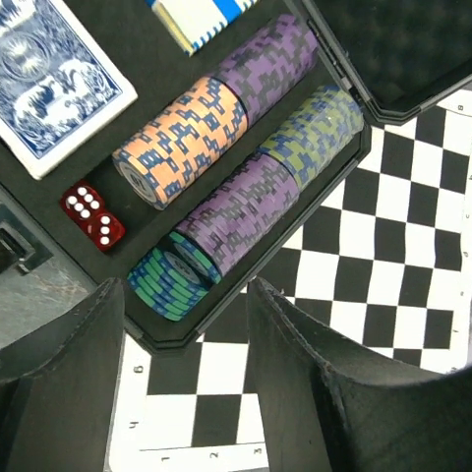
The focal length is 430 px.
| sideways alignment to the blue-backed card deck seen at (x=16, y=54) | 7.8 centimetres to the left |
| the red die seen at (x=103, y=228) left or right of hand | left |
| fingertip plane to the blue-backed card deck seen at (x=16, y=54) | 10.7 centimetres |
